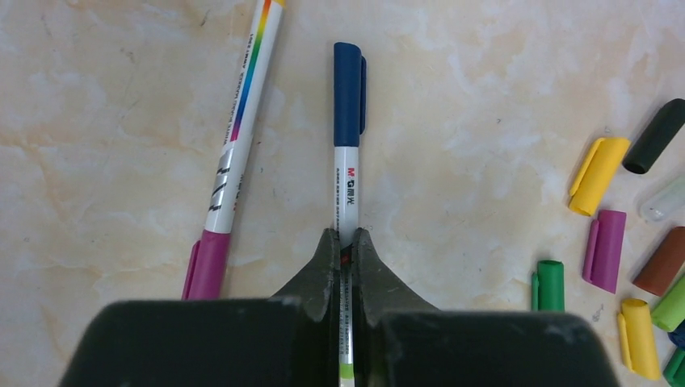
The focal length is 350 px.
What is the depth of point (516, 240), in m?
0.172
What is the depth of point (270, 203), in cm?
14.7
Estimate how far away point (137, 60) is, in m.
0.134
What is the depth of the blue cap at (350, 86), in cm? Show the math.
Physical size ≈ 4.1 cm
Opposite edges: (350, 43), (350, 146)
Size in the image = 146 − 43 = 103 px
Depth = focal length × physical size ÷ size in the image = 350 × 4.1 ÷ 103 = 13.9 cm
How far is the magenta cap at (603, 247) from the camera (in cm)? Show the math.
Physical size ≈ 3.9 cm
Opposite edges: (598, 287), (609, 210)
Size in the image = √((609 − 598)² + (287 − 210)²) = 78 px
Depth = focal length × physical size ÷ size in the image = 350 × 3.9 ÷ 78 = 17.5 cm
